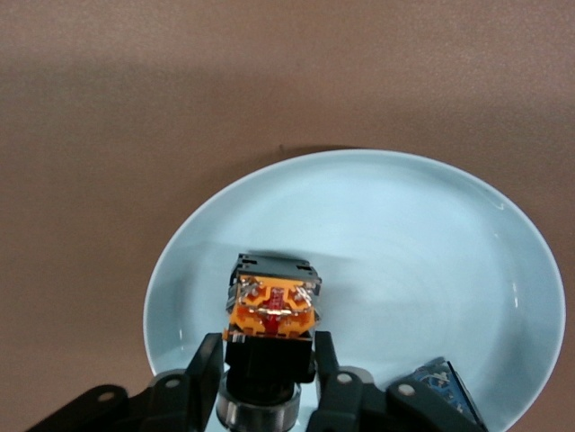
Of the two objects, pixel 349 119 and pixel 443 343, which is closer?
pixel 349 119

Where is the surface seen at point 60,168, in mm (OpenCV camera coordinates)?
(-100, -22, 150)

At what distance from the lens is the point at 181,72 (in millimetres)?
133

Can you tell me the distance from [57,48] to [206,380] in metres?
0.138

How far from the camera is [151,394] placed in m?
0.112

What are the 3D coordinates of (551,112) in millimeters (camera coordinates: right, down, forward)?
(100, -41, 132)

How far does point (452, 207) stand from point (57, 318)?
20.2 centimetres

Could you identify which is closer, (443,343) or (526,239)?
(526,239)

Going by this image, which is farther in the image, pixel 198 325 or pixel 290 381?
pixel 198 325

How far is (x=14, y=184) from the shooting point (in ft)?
0.504

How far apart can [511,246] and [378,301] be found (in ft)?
0.203

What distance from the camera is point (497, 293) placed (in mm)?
160

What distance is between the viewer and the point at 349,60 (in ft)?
0.423

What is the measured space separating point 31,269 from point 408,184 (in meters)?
0.182

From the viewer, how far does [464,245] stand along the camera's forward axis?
15.2 centimetres

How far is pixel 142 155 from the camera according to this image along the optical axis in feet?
0.479

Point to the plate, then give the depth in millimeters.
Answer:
(404, 225), 151 millimeters

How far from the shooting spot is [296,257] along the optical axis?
6.30 inches
